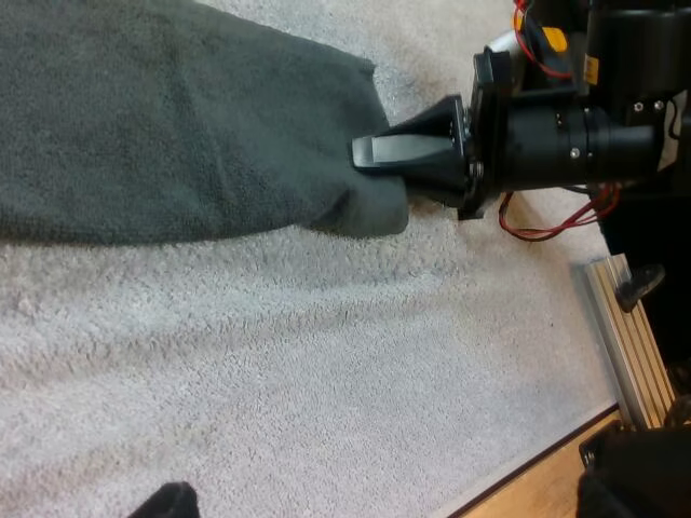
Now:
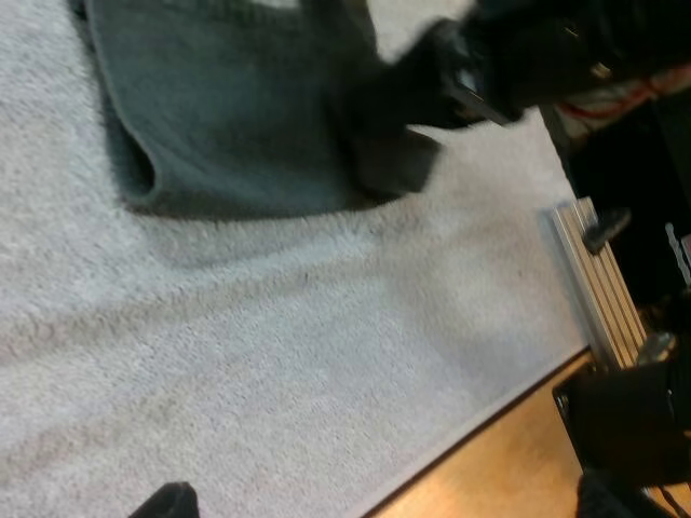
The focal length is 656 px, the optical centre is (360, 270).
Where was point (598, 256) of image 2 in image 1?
[631, 314]
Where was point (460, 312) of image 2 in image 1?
[492, 360]
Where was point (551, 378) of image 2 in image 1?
[579, 433]
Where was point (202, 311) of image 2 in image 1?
[247, 341]
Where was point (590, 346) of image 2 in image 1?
[618, 405]
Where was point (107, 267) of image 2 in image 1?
[163, 292]
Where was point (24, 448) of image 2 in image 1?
[74, 463]
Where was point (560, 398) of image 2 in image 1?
[587, 455]
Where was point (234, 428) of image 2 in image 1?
[270, 459]
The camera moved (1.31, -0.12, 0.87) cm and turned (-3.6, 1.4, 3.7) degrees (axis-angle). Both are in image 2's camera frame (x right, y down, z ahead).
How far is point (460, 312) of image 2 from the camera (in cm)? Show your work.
In image 1: (492, 360)
Lens distortion: small
Corrected for the turn = (492, 360) rotated by (3.6, -1.4, -3.7) degrees = (479, 310)
Parallax in x = 479 − 460 = 19 px
Pixels from centre = 479 − 360 = 119 px
Depth = (focal length × move right − pixels from centre × move ahead) ÷ parallax = (656 × 1.31 − 119 × 0.87) ÷ 19 = (859.36 − 103.53) ÷ 19 = 755.83 ÷ 19 = 39.8 cm
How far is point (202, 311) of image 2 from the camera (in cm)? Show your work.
In image 1: (247, 341)
Lens distortion: small
Corrected for the turn = (247, 341) rotated by (3.6, -1.4, -3.7) degrees = (235, 307)
Parallax in x = 235 − 202 = 33 px
Pixels from centre = 235 − 360 = -125 px
Depth = (focal length × move right − pixels from centre × move ahead) ÷ parallax = (656 × 1.31 − (-125) × 0.87) ÷ 33 = (859.36 − (-108.75)) ÷ 33 = 968.11 ÷ 33 = 29.3 cm
